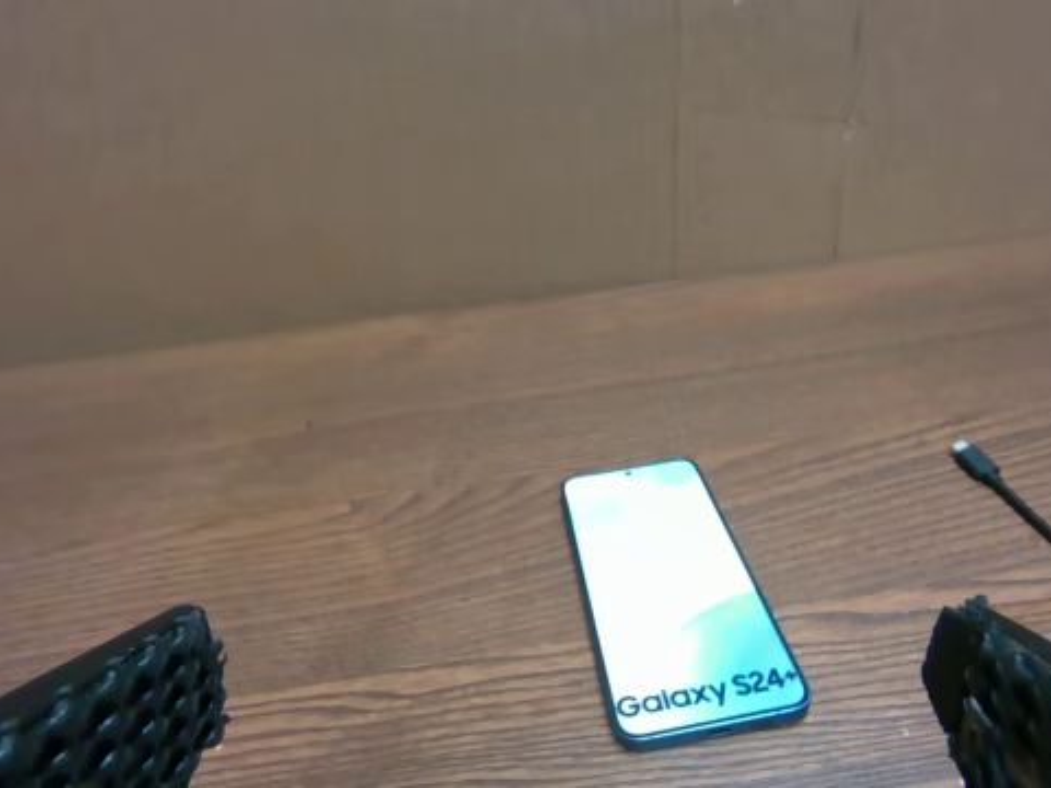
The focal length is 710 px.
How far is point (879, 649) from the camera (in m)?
0.287
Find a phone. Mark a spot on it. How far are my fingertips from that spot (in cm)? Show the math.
Where the fingertips would meet: at (554, 647), depth ≈ 9.5 cm
Phone: at (701, 675), depth ≈ 27.4 cm
Ahead = object depth − fingertip depth = 27.4 − 9.5 = 17.9 cm
Right of the fingertips ≈ 5.5 cm
Down from the fingertips ≈ 7.4 cm
Straight-line distance = √(ahead² + right² + down²) = √(17.9² + 5.5² + 7.4²) = 20.1 cm
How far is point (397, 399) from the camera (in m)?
0.496
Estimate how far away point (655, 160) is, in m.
0.586
